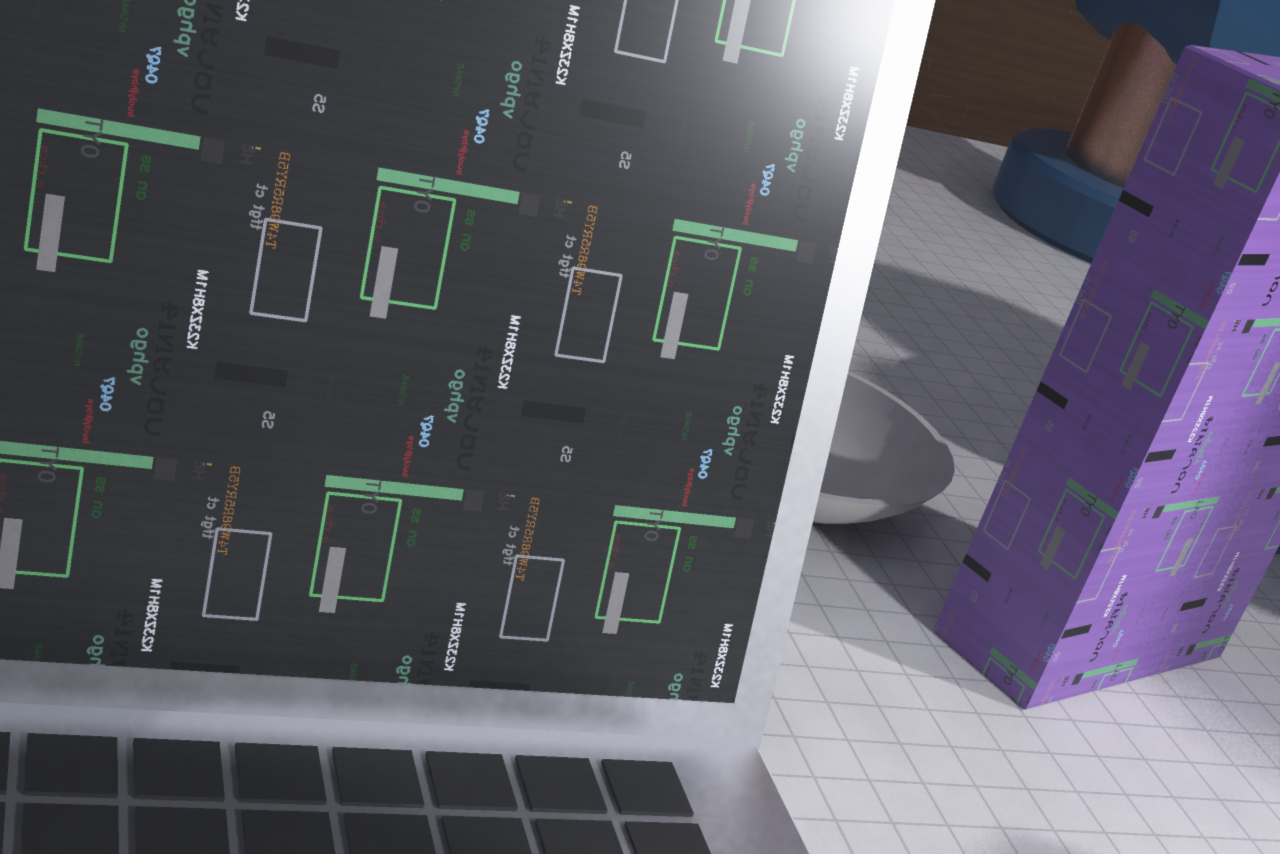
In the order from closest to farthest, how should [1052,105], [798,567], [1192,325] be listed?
[798,567] → [1192,325] → [1052,105]

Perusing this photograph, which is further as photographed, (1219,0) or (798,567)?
(1219,0)

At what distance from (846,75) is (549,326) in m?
0.079

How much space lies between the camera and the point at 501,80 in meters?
0.317

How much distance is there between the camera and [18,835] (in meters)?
0.290

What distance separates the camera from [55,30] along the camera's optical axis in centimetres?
29.0

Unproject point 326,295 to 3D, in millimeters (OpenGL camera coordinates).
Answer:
(-59, 25, -317)

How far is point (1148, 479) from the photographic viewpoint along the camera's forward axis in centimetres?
41.6

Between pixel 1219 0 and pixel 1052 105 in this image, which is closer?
pixel 1219 0

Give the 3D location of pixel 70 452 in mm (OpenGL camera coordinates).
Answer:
(-105, -5, -310)

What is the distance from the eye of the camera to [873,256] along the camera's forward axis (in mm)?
354

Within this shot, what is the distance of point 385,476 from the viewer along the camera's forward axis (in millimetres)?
331

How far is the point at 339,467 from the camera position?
0.327m

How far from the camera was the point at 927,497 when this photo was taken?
19.27 inches

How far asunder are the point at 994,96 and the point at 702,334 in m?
0.821

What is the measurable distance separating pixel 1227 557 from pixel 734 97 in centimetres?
22.1

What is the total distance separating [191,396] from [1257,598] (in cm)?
37.1

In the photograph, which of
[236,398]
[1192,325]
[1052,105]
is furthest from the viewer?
[1052,105]

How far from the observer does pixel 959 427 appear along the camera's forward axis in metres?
0.602

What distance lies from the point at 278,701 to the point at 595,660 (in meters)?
0.066

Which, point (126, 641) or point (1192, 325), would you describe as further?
point (1192, 325)

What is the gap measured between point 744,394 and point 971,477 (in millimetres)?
234

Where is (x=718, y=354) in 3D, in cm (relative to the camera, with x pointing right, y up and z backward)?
(1.6, 1.5, -34.7)
